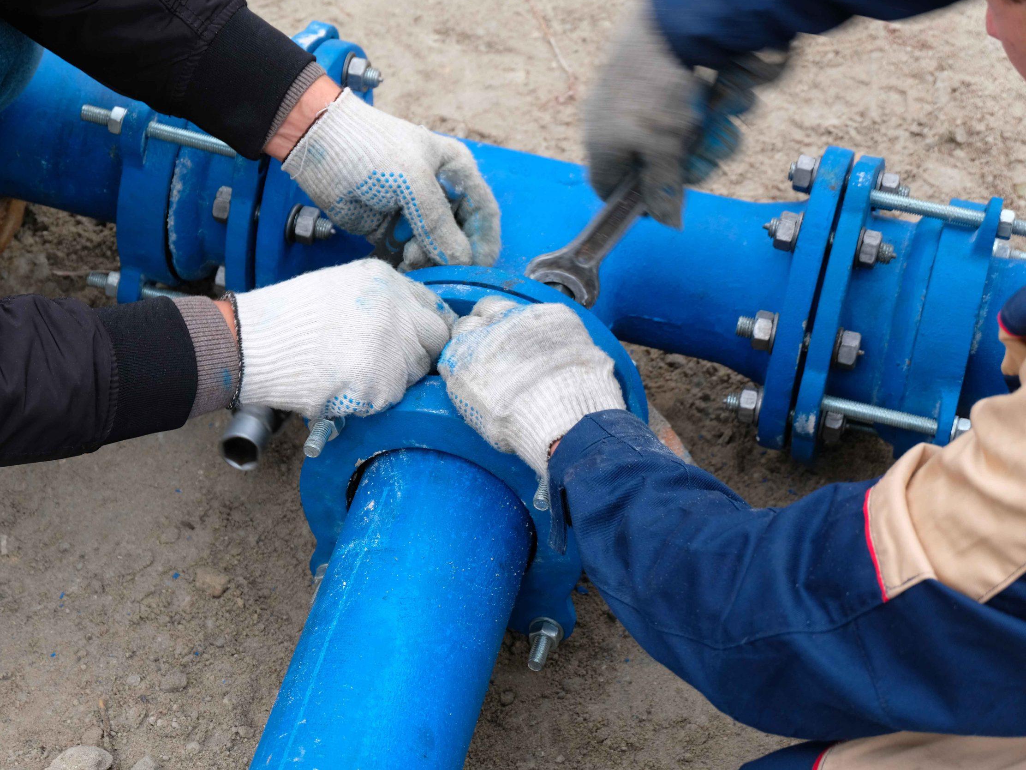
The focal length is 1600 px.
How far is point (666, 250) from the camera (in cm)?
124.9
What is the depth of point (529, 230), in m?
1.250
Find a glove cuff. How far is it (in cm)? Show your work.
Pixel: (561, 410)
Edges: (515, 450), (609, 369)
Apparent size = sqrt((609 - 515)^2 + (450 - 369)^2) = 124 px
Physical size: about 8.3 cm
Distance from the camera = focal length * physical size / apparent size = 1600 * 8.3 / 124 = 107.1 cm
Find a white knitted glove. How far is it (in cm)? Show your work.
Pixel: (394, 182)
Edges: (307, 132), (498, 241)
Apparent size = sqrt((498 - 307)^2 + (241 - 132)^2) = 220 px
Physical size: about 16.7 cm
Distance from the camera = focal length * physical size / apparent size = 1600 * 16.7 / 220 = 121.5 cm
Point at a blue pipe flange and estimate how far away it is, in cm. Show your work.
Pixel: (459, 441)
Edges: (498, 270), (512, 628)
Apparent size = sqrt((512 - 498)^2 + (628 - 270)^2) = 358 px
Physical size: about 25.5 cm
Distance from the camera = focal length * physical size / apparent size = 1600 * 25.5 / 358 = 114.0 cm
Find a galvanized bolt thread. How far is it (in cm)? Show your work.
Pixel: (165, 132)
Edges: (81, 111), (236, 152)
Apparent size = sqrt((236 - 81)^2 + (152 - 111)^2) = 160 px
Physical size: about 12.5 cm
Distance from the camera = focal length * physical size / apparent size = 1600 * 12.5 / 160 = 125.0 cm
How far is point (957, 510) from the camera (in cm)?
85.3
